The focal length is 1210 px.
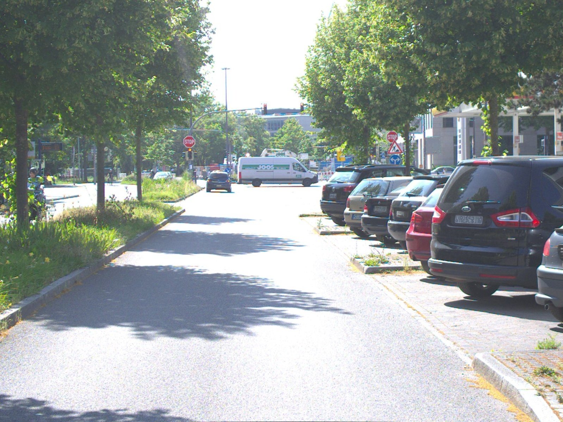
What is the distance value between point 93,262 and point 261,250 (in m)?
5.10

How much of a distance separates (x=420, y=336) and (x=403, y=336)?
0.16 metres

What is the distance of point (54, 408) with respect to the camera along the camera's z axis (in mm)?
7535

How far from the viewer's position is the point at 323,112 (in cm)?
4268

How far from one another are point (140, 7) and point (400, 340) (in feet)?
33.1

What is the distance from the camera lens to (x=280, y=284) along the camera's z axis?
1566 cm

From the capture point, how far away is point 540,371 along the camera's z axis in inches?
328

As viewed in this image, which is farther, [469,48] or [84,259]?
[469,48]

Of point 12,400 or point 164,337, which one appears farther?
point 164,337

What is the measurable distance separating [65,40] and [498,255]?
8.22 metres

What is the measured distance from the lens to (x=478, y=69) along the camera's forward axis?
62.0 ft

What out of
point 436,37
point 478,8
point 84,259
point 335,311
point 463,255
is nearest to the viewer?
point 335,311

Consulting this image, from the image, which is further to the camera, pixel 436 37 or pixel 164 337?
pixel 436 37

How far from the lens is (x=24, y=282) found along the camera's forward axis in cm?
1309

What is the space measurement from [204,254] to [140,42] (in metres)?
3.72

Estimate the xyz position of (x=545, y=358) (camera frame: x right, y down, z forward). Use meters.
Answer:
(1.94, 1.08, 8.88)

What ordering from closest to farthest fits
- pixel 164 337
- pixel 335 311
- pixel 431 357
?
pixel 431 357, pixel 164 337, pixel 335 311

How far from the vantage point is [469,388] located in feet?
27.5

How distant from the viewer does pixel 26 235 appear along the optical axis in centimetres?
1916

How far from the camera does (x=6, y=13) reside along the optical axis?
18590 millimetres

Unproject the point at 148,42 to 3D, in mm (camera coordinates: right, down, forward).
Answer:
(-2185, -2756, 19830)

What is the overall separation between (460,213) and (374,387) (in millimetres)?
5488

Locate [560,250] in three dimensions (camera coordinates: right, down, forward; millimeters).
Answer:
(2687, 384, 11607)
